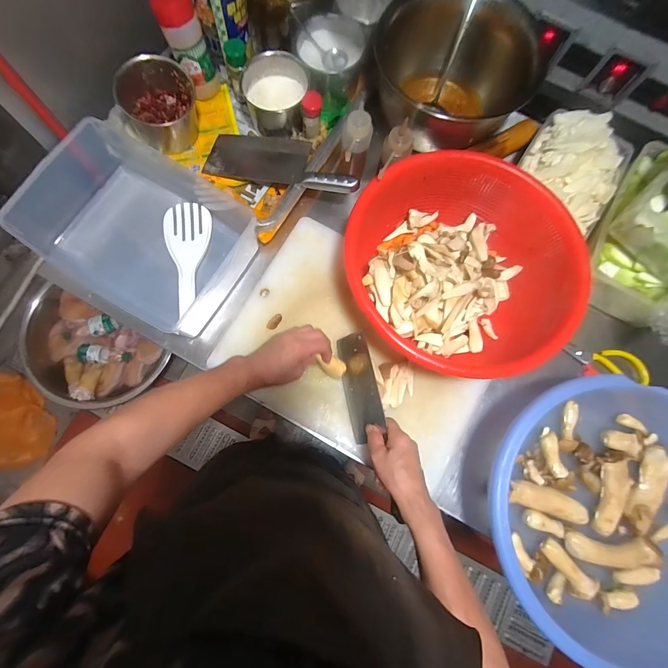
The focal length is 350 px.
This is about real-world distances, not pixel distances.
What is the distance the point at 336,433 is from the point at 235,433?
0.777m

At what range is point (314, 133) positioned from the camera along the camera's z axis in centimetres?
65.8

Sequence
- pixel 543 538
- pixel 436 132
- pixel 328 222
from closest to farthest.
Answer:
pixel 543 538, pixel 436 132, pixel 328 222

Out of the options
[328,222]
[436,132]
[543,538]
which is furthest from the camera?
[328,222]

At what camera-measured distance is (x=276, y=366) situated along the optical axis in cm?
49.7

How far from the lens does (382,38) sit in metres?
0.601

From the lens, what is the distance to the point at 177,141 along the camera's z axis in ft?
2.136

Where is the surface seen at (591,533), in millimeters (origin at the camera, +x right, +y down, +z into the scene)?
(389, 305, 542)

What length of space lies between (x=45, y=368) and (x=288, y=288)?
1.069 m

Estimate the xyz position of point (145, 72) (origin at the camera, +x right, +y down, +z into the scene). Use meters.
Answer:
(-0.333, -0.456, 0.606)

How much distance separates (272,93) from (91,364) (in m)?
1.024

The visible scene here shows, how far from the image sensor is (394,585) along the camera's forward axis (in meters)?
0.264

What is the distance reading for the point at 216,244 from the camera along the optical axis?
0.648m

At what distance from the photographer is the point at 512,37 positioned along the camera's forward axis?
58.2cm

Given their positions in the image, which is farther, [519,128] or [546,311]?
[519,128]

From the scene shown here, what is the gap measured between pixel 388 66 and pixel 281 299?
44.9 cm

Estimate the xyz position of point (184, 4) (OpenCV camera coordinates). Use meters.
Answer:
(-0.244, -0.532, 0.565)

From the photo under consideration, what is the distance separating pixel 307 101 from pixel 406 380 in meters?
0.507

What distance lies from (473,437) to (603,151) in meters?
0.498

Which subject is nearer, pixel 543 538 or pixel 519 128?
pixel 543 538

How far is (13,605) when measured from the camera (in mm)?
172

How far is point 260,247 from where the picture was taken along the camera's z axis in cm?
64.5
